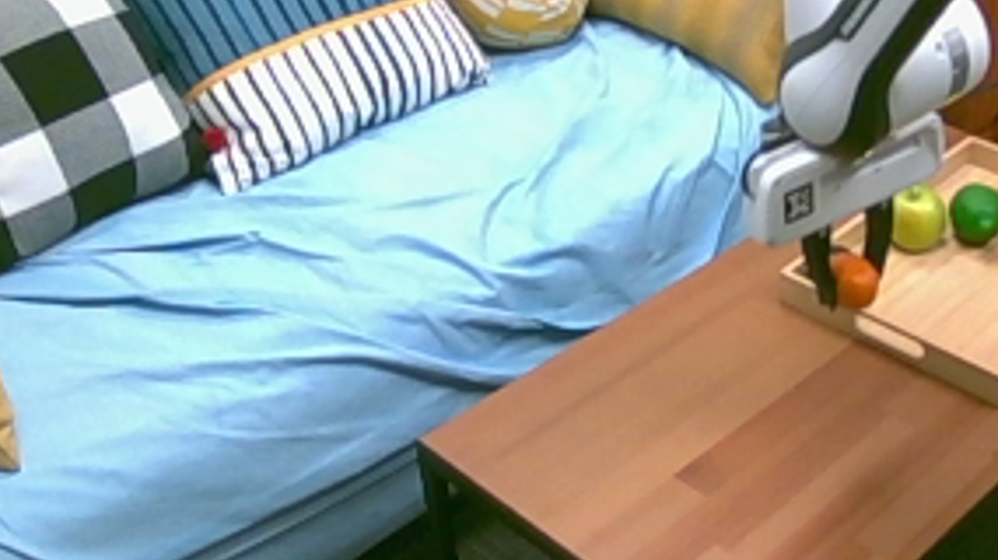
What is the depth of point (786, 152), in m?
1.17
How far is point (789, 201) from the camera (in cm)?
117.4
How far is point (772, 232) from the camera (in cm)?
117.8
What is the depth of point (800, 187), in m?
1.18
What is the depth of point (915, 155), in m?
1.23
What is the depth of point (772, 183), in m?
1.16
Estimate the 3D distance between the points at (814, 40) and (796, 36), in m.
0.12
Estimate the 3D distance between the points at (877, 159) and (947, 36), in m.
0.19
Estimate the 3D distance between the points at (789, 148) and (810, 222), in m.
0.07
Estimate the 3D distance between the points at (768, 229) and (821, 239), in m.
0.07
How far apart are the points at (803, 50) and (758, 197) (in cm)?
18.5
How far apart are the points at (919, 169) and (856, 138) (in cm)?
24.9
